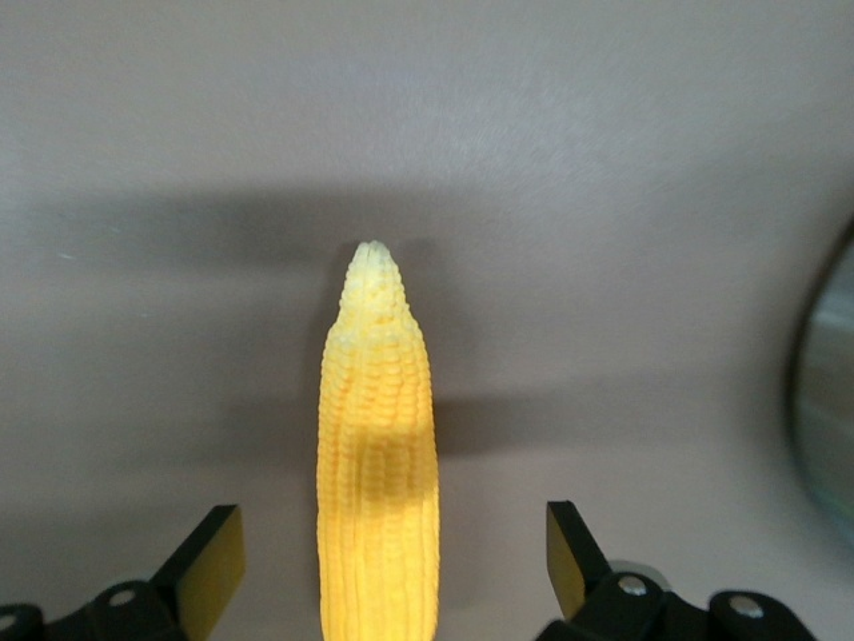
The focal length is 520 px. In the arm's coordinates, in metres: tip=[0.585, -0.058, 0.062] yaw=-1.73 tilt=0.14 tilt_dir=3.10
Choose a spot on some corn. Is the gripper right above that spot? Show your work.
Corn: at (378, 468)
Going straight down, the gripper lands at: (398, 480)
Error right in the picture ≈ -0.007 m
Error up in the picture ≈ 0.005 m
Picture right, in the arm's axes = (cos(yaw), sin(yaw)) = (cos(-1.73), sin(-1.73)) = (-0.159, -0.987)
Picture up, in the arm's axes = (-sin(yaw), cos(yaw)) = (0.987, -0.159)
Move = error right × picture right + error up × picture up = -0.007 × (-0.159, -0.987) + 0.005 × (0.987, -0.159) = (0.006, 0.006) m
Goal = tip + move = (0.585, -0.058) + (0.006, 0.006) = (0.591, -0.052) m
Length of the move = √(0.006² + 0.006²) = 0.008 m
Lined up (within 0.02 m)? 0.008 < 0.02, so yes
